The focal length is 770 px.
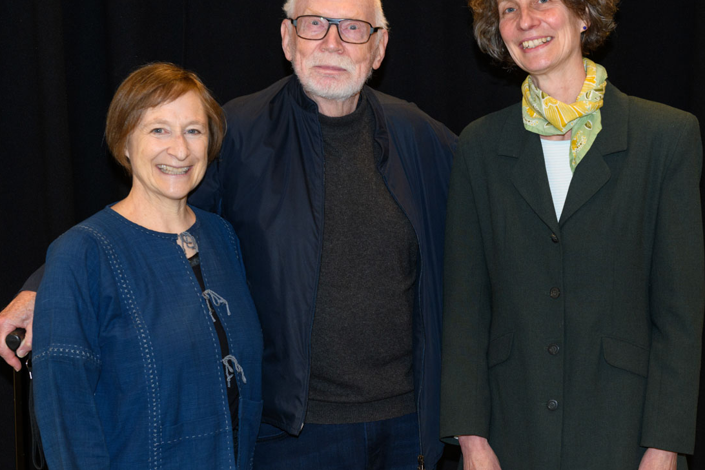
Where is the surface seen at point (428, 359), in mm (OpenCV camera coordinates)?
(199, 326, 2013)

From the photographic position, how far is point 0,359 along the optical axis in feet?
8.55

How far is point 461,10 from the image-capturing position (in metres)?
2.82

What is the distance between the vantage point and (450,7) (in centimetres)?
282

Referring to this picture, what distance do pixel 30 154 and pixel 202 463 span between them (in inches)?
55.2

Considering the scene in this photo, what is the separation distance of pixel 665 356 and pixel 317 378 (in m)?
0.83

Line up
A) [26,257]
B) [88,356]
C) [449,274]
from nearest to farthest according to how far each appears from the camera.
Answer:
[88,356] < [449,274] < [26,257]

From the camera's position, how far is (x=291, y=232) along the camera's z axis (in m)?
1.95

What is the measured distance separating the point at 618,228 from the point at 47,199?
5.98 ft

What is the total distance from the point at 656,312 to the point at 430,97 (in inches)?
52.4

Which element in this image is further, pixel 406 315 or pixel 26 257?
pixel 26 257

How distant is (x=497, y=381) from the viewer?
1.85m

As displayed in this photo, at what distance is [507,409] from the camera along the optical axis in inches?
72.2

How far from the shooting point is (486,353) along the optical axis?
1.88 metres

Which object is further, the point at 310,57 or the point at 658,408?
the point at 310,57

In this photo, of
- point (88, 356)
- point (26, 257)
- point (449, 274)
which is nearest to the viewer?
point (88, 356)

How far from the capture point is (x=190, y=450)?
5.57 feet

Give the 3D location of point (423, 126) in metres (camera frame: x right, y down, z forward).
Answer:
(0.20, -0.31, 2.21)

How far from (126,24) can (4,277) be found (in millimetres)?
953

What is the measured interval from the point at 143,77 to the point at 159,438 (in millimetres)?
849

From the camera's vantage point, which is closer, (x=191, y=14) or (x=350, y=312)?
(x=350, y=312)

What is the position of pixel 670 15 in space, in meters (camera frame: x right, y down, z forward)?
(1.17, -0.81, 2.82)

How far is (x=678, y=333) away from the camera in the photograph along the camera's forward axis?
5.60ft
